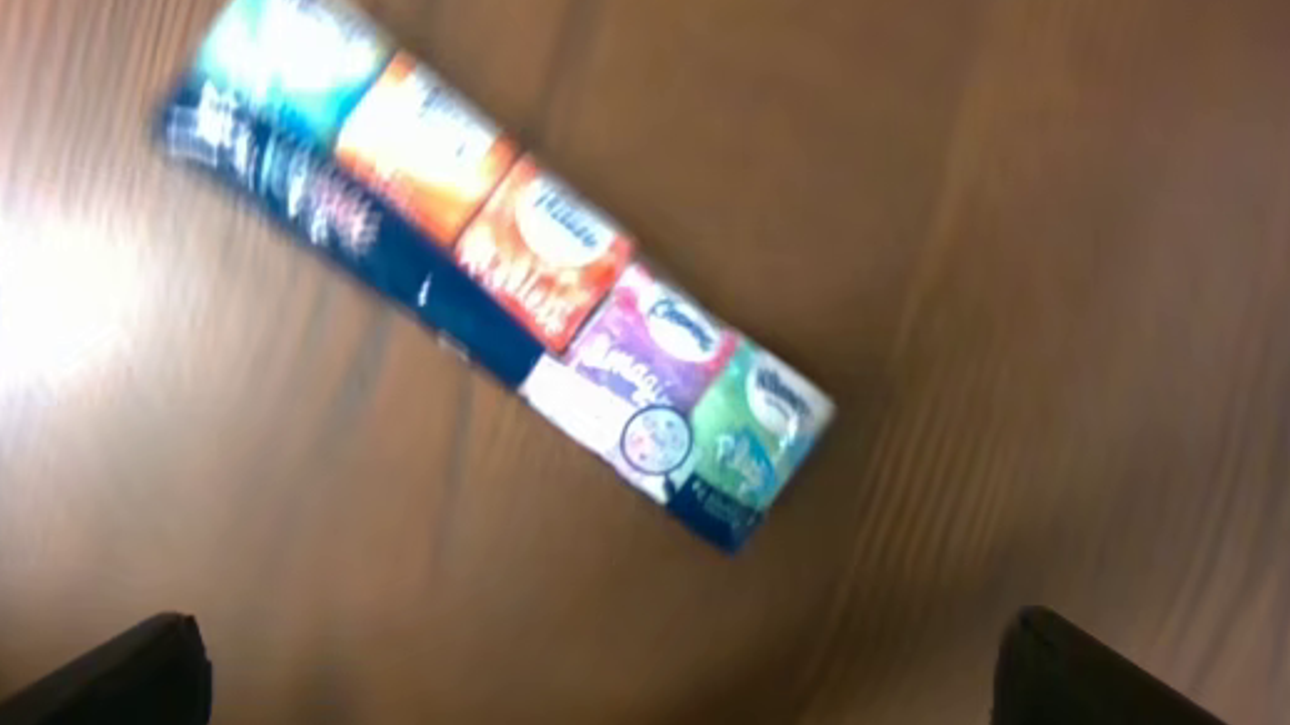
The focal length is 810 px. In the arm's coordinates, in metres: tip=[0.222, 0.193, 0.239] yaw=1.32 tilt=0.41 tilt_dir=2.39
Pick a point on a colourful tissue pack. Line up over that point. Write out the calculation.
Colourful tissue pack: pixel (312, 115)
Spot straight below the gripper: (413, 398)
Gap right in the image ≈ -0.037 m
Gap up in the image ≈ 0.104 m
Image right, in the arm's axes = (cos(yaw), sin(yaw)) = (cos(1.32), sin(1.32)) = (0.248, 0.969)
Image up, in the arm's axes = (-sin(yaw), cos(yaw)) = (-0.969, 0.248)
Move = gap right · image right + gap up · image up = -0.037 · (0.248, 0.969) + 0.104 · (-0.969, 0.248) = (-0.110, -0.010) m
Goal = tip + move = (0.222, 0.193) + (-0.110, -0.010) = (0.112, 0.183) m
Distance to move = √((-0.110)² + (-0.010)²) = 0.110 m
Lined up before moving (within 0.02 m)? 0.110 ≥ 0.02, so no
